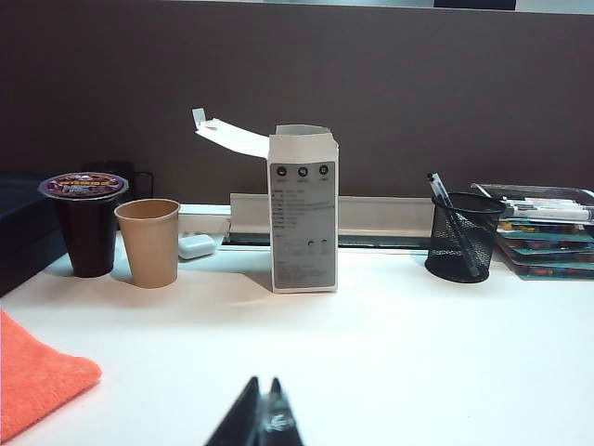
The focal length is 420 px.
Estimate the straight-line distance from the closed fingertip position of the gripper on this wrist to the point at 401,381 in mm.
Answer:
313

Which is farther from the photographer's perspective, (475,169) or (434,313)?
(475,169)

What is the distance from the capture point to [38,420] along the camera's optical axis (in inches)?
12.80

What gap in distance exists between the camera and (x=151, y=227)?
1.588 ft

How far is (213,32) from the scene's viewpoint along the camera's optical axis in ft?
2.138

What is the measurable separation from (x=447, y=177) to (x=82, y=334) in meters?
0.596

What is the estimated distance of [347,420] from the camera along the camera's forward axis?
33.2 cm

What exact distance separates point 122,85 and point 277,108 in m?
0.250

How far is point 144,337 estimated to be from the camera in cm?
42.7

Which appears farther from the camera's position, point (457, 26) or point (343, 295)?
point (457, 26)

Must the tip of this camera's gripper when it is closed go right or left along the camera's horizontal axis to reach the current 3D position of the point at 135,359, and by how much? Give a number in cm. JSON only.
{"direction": "left", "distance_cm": 14.9}

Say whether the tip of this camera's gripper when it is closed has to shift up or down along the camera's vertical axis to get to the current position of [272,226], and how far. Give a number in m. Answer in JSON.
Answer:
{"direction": "up", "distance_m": 0.035}

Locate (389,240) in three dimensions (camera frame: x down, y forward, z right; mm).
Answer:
(26, 682, 137)

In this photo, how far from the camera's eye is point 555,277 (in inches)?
22.55

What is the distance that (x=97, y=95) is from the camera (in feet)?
2.247

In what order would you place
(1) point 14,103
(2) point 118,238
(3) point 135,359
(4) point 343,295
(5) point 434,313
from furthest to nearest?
(1) point 14,103 > (2) point 118,238 > (4) point 343,295 > (5) point 434,313 > (3) point 135,359

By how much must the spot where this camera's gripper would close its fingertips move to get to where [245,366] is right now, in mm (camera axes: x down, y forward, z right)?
(93, 294, -45)

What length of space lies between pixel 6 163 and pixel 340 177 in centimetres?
57.5

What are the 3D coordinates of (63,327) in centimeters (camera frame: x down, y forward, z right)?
(10.8, 44.2, -25.2)

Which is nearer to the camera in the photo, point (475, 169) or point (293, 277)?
point (293, 277)

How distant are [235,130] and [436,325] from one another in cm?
33.5

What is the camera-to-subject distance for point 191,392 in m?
0.358

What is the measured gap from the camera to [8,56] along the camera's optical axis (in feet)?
2.175

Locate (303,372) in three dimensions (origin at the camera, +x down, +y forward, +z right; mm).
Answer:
(134, 384, -1)

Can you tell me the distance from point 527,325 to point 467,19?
460mm

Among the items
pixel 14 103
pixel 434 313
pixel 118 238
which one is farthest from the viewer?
pixel 14 103

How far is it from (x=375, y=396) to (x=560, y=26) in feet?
2.064
